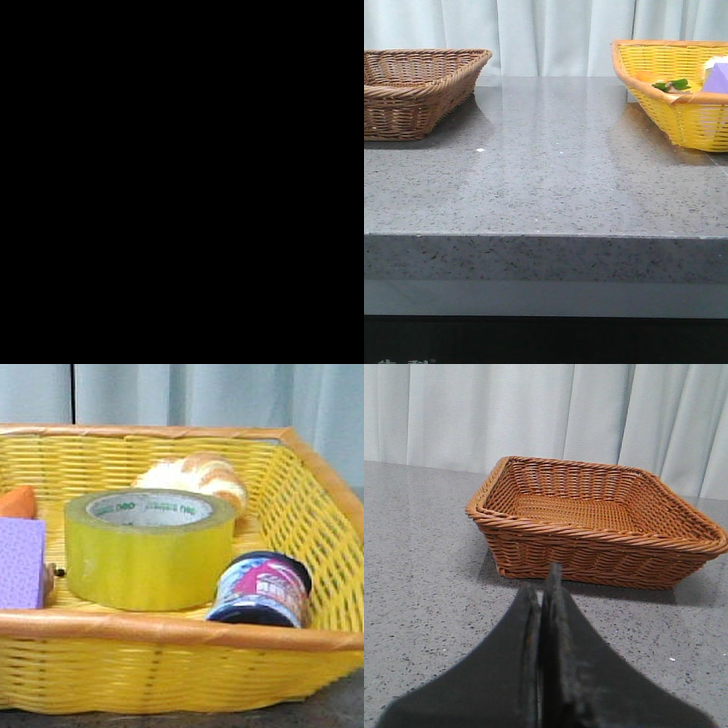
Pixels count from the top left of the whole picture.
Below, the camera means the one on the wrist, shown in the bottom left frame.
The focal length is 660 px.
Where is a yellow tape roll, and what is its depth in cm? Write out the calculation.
Position in the image: (151, 547)
Endpoints: (65, 550), (231, 550)
Size in pixels = 231 - 65 = 166 px
Real size ≈ 10.5 cm
Distance = focal length * real size / size in pixels = 660 * 10.5 / 166 = 41.7 cm
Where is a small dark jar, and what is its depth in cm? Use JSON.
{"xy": [261, 590], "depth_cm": 30.2}
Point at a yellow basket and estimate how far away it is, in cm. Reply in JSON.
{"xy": [89, 660], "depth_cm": 26.2}
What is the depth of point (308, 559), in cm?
40.3
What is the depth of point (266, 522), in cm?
52.5
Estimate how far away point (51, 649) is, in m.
0.26
